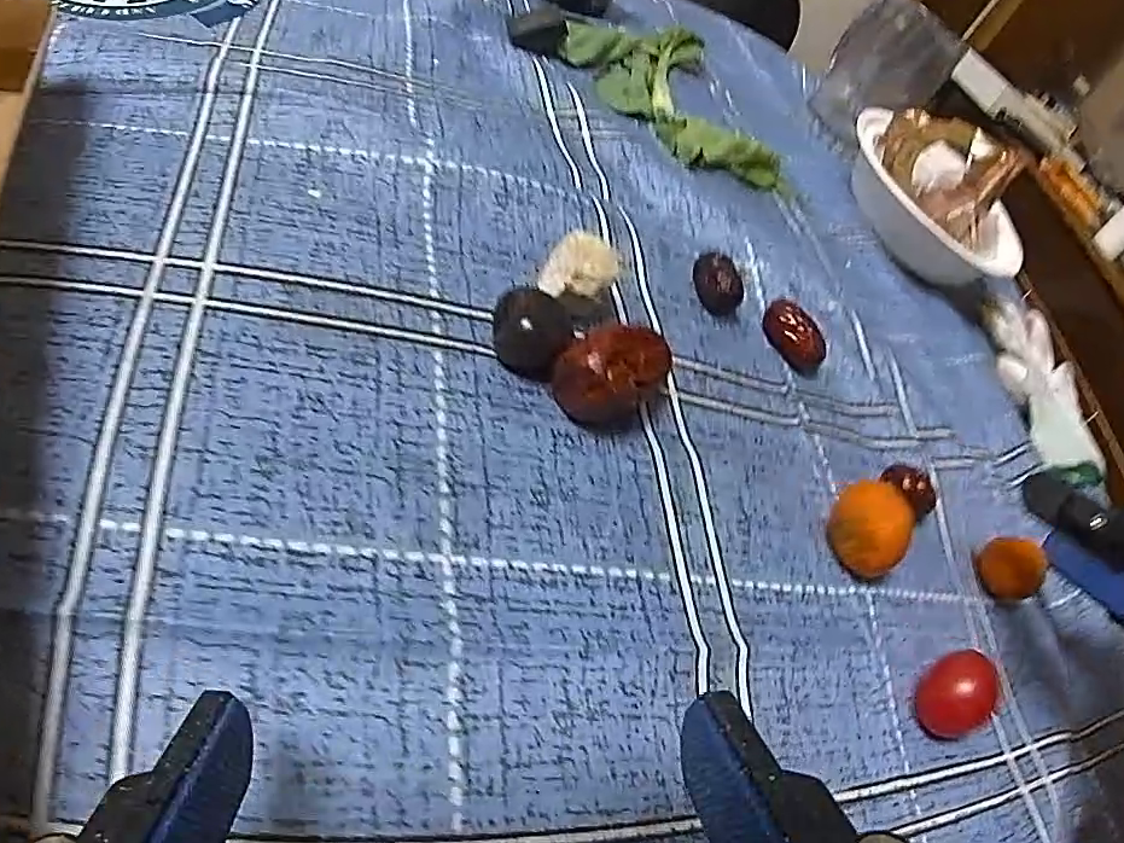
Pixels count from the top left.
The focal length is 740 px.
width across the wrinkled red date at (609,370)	1.0 inches
